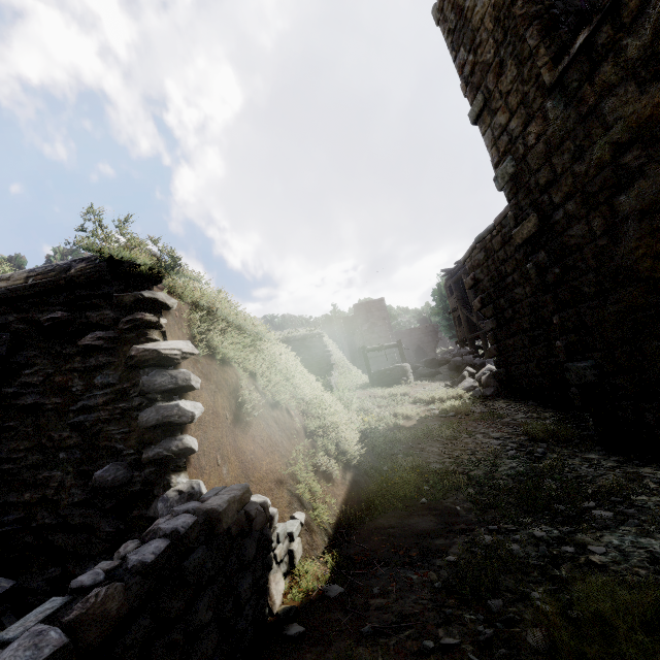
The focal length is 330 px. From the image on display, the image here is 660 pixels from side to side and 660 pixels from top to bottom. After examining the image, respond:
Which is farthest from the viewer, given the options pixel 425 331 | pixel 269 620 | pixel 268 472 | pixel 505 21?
pixel 425 331

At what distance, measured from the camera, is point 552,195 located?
18.9 feet

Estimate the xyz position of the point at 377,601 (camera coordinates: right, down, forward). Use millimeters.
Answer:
(337, 1912, 2322)

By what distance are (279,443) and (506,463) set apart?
3905mm

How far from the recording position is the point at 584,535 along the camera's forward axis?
2.93 m

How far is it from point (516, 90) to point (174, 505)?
8070mm

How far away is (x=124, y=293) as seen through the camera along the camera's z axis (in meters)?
2.80

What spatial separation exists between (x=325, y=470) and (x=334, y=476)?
14 cm

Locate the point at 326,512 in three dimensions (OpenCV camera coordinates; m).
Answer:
(-0.04, 1.97, 3.57)

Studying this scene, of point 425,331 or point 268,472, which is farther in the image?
point 425,331

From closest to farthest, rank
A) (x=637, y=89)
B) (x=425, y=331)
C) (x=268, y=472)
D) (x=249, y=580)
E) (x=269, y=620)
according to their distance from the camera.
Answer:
(x=249, y=580), (x=269, y=620), (x=268, y=472), (x=637, y=89), (x=425, y=331)

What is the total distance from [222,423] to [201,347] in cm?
80

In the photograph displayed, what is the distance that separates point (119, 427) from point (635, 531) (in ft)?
14.5

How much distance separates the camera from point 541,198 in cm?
598

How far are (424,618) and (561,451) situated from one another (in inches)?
193

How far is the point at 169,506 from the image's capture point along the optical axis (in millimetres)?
2123

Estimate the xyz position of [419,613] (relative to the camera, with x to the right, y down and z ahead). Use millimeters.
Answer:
(581, 1843, 2148)

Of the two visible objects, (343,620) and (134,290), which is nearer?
(343,620)

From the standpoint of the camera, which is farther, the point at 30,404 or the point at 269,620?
the point at 30,404

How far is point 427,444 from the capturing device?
6562mm

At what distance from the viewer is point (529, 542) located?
291 centimetres

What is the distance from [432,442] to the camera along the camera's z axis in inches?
262

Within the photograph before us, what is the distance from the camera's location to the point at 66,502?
8.01ft
